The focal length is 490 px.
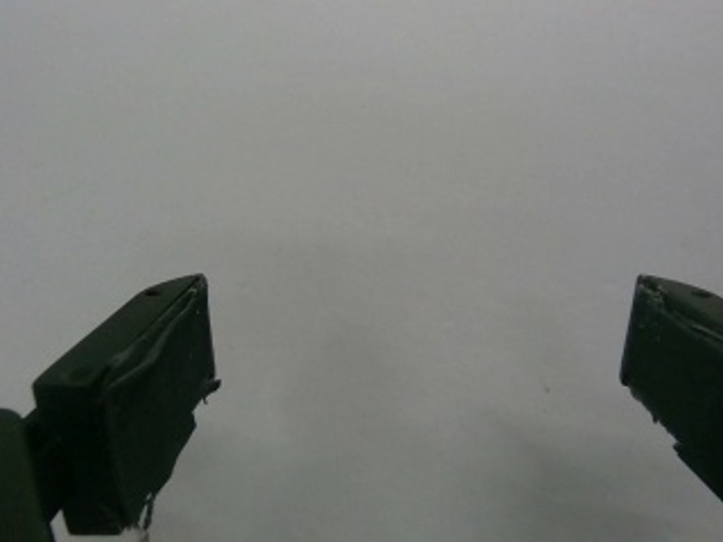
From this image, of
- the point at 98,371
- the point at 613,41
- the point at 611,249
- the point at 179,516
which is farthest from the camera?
the point at 613,41

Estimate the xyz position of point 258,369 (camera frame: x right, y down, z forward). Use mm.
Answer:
(-27, 26, 132)

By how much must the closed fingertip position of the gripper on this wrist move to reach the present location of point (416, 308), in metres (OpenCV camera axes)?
(0.004, 0.004, 0.032)

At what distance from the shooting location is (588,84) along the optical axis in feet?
0.73

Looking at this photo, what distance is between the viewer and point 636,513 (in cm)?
10.7

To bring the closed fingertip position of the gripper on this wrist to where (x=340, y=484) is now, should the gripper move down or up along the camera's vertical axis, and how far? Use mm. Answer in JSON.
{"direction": "down", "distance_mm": 43}

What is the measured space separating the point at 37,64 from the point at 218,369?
8.02 inches

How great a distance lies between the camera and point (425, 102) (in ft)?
0.70

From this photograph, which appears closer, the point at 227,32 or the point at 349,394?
the point at 349,394

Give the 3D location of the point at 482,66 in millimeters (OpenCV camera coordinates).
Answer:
(58, -98, 234)

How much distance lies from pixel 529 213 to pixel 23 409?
159 millimetres

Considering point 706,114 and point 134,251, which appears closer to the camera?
point 134,251

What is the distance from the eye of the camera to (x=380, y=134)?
19.9cm

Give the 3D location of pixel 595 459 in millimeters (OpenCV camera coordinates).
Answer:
(56, 45, 115)

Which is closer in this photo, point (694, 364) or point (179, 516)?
point (694, 364)

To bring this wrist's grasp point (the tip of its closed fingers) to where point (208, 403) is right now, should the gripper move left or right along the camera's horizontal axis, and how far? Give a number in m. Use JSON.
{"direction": "left", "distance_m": 0.051}

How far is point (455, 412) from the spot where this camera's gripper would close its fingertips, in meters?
0.03

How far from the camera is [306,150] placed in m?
0.19

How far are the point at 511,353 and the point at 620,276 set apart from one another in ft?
0.16

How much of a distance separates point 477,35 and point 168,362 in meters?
0.24

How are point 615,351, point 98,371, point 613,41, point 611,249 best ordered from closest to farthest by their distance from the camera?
point 98,371
point 615,351
point 611,249
point 613,41

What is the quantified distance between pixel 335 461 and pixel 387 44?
210 millimetres

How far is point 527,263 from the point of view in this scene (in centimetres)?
15.4

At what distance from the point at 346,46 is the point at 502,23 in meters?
0.09

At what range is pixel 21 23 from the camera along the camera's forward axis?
269 millimetres

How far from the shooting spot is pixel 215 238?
162 mm

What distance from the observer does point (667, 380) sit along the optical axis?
3.18 inches
